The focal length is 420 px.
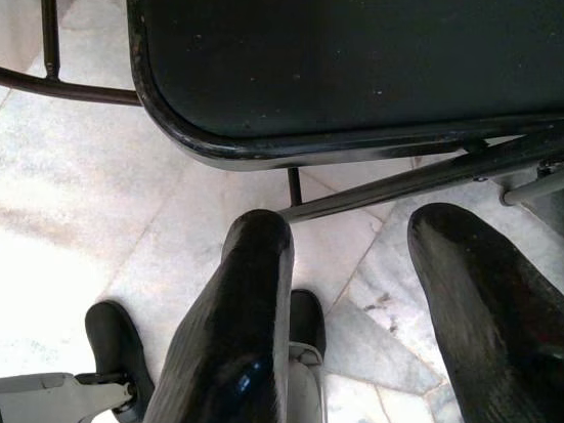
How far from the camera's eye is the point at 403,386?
64.5 centimetres

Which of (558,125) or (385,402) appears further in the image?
(385,402)

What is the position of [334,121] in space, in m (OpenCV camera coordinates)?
(0.035, -0.059, 0.273)

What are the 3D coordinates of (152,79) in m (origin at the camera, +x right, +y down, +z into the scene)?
(-0.089, -0.090, 0.286)

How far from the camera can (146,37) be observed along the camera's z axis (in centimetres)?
29.1

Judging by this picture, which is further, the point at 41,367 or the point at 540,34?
the point at 41,367

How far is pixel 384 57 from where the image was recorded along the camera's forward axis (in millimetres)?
272

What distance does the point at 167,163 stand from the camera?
68.6cm

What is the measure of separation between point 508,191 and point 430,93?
1.547 feet

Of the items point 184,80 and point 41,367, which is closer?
point 184,80

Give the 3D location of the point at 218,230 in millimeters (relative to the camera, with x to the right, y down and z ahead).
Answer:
(-102, 32, 673)

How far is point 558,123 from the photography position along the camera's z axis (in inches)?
10.49

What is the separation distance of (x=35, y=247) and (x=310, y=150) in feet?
1.968

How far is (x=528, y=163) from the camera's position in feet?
0.899

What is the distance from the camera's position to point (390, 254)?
0.651 m

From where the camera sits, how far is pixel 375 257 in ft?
2.137

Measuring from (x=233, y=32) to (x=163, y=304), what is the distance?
499mm

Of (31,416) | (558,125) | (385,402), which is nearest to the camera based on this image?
(558,125)

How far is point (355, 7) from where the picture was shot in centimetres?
27.6

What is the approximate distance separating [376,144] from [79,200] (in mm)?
575

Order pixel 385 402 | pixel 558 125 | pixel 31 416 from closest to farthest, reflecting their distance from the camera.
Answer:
pixel 558 125 < pixel 31 416 < pixel 385 402

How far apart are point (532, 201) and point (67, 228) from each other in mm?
765

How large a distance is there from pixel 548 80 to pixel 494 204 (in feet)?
1.401
